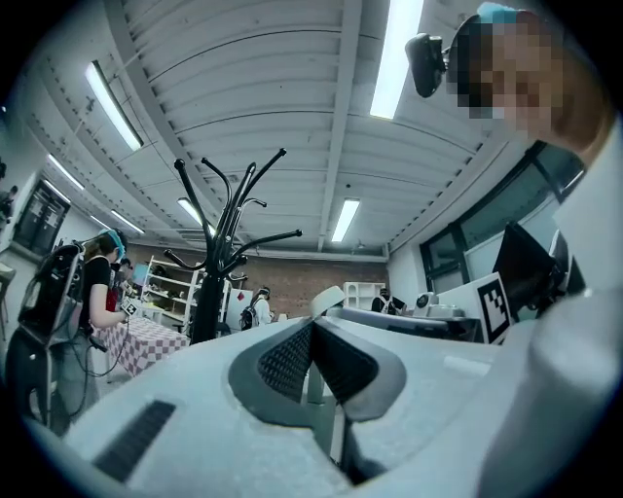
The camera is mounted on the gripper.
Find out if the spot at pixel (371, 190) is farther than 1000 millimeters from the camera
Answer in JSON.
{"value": true}
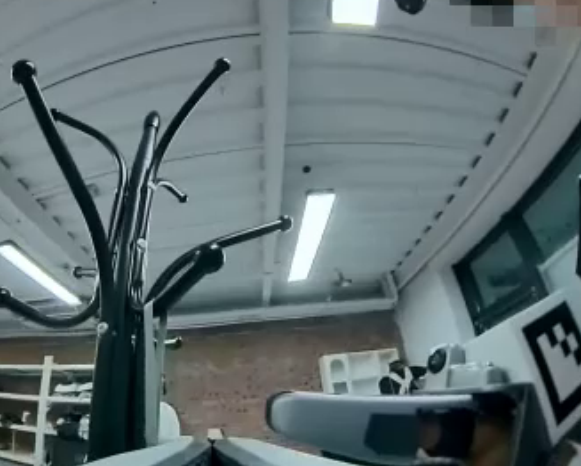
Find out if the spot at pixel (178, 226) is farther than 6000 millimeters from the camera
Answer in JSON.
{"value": false}
